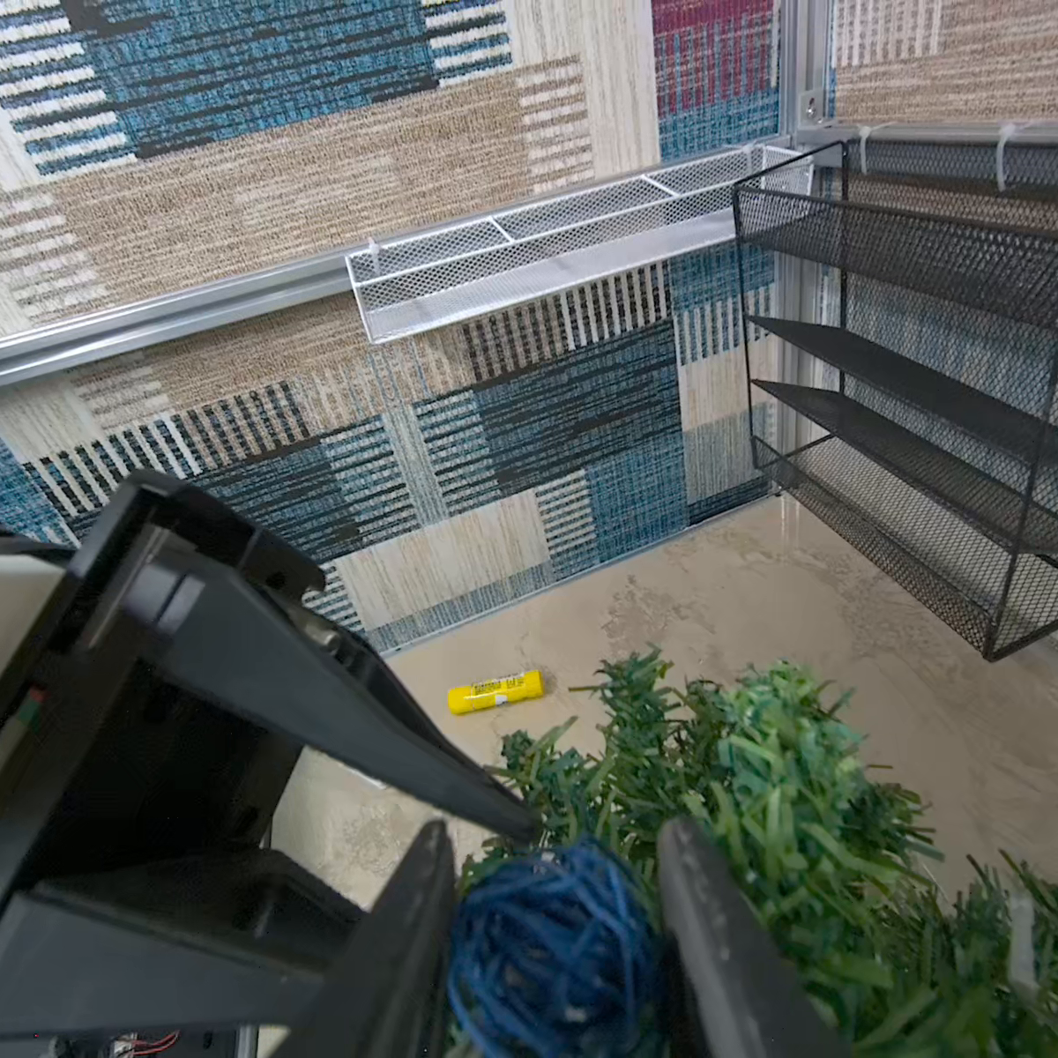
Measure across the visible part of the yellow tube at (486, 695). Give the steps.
Physical size ≈ 10.6 cm
Edges: (446, 704), (546, 682)
Size in pixels = √((546 − 446)² + (704 − 682)²) = 102 px
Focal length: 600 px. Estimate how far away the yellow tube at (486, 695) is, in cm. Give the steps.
Depth = focal length × physical size ÷ size in pixels = 600 × 10.6 ÷ 102 = 62.4 cm
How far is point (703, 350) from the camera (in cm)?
74.4
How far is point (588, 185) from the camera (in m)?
0.607
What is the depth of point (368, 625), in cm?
77.0
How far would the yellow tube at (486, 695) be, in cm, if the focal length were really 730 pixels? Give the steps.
Depth = focal length × physical size ÷ size in pixels = 730 × 10.6 ÷ 102 = 75.9 cm
